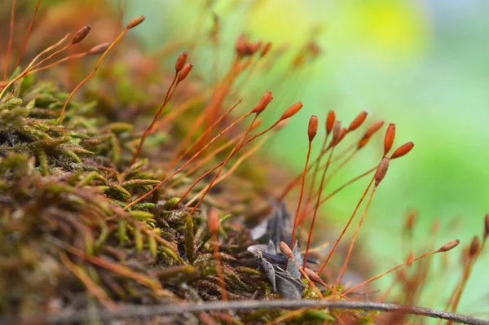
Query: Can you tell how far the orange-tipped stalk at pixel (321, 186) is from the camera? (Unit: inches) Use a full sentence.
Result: Measured from the camera, the orange-tipped stalk at pixel (321, 186) is 1.8 inches away.
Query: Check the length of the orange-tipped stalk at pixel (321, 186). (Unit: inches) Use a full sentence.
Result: The actual length of the orange-tipped stalk at pixel (321, 186) is close to 0.5 inches.
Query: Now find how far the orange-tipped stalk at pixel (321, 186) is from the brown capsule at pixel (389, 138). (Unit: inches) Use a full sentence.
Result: The distance from the brown capsule at pixel (389, 138) to the orange-tipped stalk at pixel (321, 186) is 0.3 inches.
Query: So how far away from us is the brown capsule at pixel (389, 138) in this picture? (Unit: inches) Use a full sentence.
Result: The brown capsule at pixel (389, 138) is at a depth of 1.7 inches.
